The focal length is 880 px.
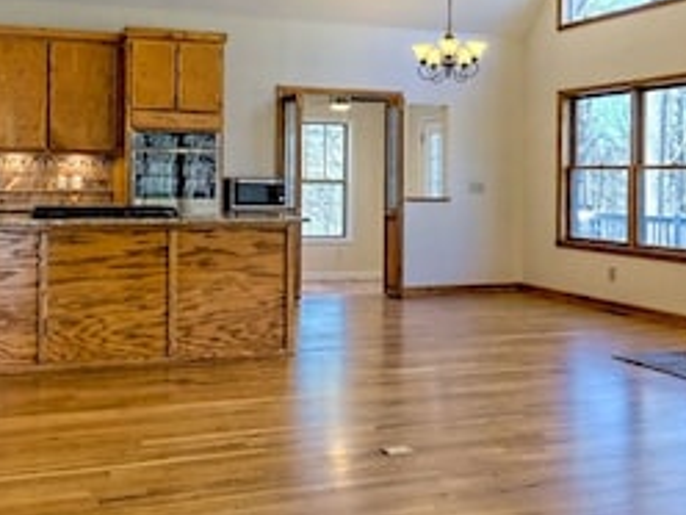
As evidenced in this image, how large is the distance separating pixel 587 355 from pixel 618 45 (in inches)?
136

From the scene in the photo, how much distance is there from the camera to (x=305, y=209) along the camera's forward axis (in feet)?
36.8

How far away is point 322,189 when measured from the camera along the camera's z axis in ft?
36.9

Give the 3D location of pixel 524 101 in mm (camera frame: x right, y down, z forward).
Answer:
(2015, -1776, 9840)

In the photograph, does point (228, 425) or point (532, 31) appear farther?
point (532, 31)

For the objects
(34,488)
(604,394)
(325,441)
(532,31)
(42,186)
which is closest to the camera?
(34,488)

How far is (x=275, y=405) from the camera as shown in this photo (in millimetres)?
4920

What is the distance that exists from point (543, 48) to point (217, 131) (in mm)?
3805

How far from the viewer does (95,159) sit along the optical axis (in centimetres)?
804

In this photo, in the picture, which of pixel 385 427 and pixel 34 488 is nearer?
pixel 34 488

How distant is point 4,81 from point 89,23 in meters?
1.06

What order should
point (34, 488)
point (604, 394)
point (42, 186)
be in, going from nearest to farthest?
point (34, 488)
point (604, 394)
point (42, 186)

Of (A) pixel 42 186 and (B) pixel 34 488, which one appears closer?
(B) pixel 34 488

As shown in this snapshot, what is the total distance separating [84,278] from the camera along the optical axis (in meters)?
5.64

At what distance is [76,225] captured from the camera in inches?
219

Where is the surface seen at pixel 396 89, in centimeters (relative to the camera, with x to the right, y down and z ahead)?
(57, -181, 931)

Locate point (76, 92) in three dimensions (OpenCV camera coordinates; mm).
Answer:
(-2407, -1492, 7714)

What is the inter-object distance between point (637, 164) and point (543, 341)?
243 centimetres

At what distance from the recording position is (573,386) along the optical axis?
5.52m

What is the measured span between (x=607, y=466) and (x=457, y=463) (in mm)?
650

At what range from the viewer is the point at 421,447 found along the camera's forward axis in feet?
14.0

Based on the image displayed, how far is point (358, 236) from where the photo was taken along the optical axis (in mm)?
11413

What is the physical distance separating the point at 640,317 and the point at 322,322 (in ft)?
9.47
